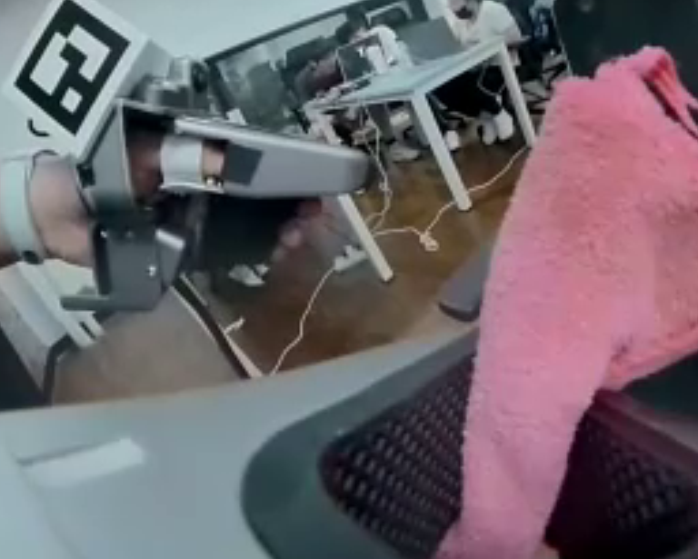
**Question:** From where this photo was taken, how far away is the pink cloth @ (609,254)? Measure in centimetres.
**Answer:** approx. 7.8 centimetres

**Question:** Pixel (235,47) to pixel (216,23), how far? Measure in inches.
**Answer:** approx. 9.4 inches

